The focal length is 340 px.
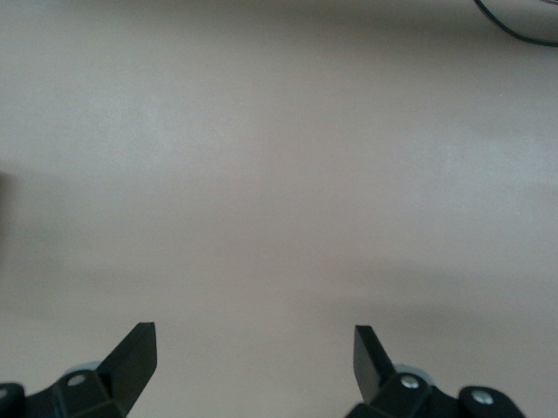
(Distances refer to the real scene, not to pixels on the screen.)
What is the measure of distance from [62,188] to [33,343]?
27.4 centimetres

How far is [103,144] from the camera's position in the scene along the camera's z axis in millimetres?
552

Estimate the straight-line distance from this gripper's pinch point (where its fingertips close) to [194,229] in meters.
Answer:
0.417

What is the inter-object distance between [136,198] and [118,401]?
19.12 inches

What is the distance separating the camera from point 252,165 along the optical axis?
1.803 ft

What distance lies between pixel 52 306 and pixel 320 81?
0.588 m

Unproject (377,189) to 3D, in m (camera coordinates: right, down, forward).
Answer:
(0.156, -0.034, 0.548)

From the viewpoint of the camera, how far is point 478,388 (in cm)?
10.0

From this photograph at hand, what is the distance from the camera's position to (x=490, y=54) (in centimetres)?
53.0

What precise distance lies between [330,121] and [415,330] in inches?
14.75

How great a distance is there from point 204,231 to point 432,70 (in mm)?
451

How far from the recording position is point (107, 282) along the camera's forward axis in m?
0.567

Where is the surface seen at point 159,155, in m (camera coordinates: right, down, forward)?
(-0.200, -0.090, 0.551)

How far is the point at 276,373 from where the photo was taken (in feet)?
1.875

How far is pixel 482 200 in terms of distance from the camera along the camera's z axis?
54.6 centimetres

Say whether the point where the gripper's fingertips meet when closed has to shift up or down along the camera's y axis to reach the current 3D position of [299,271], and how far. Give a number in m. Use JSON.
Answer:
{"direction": "down", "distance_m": 0.041}

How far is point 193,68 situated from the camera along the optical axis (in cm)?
54.1

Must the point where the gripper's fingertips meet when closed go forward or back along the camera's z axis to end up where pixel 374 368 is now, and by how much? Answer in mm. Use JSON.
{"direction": "back", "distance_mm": 49}

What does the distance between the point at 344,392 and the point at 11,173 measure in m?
0.671

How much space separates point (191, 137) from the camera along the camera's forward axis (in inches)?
21.58

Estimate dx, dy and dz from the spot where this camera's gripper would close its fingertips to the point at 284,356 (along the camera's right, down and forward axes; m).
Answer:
(0.017, 0.188, 0.406)

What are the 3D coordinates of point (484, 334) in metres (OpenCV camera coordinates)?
(0.341, 0.209, 0.561)

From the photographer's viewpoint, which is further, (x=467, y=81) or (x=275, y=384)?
(x=275, y=384)
